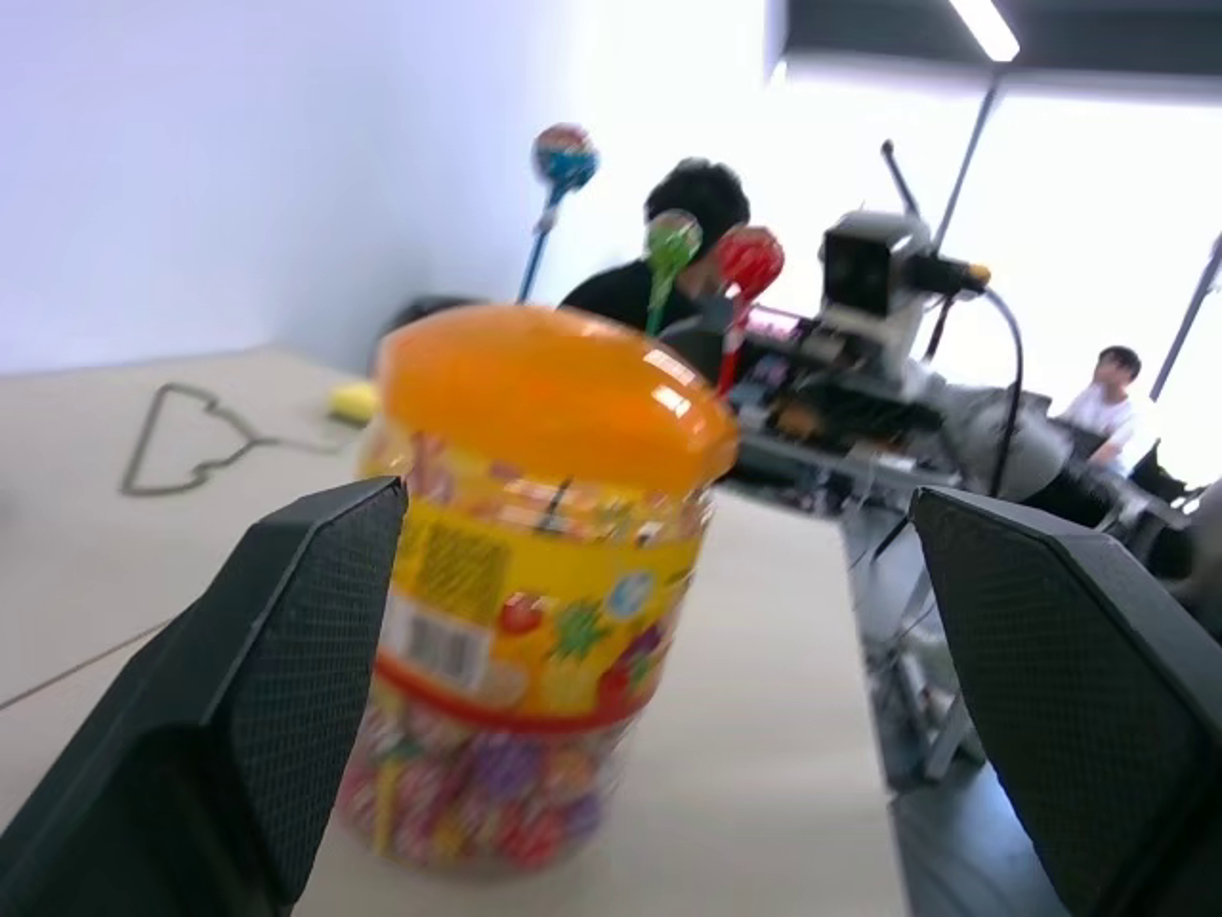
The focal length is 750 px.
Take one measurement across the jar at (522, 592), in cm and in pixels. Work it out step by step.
True size ≈ 22.0 cm
Opposite edges: (474, 869), (572, 314)
Apparent size = √((572 - 474)² + (869 - 314)²) = 564 px
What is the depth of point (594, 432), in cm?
24.4
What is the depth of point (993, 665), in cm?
8.2
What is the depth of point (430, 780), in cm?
27.9
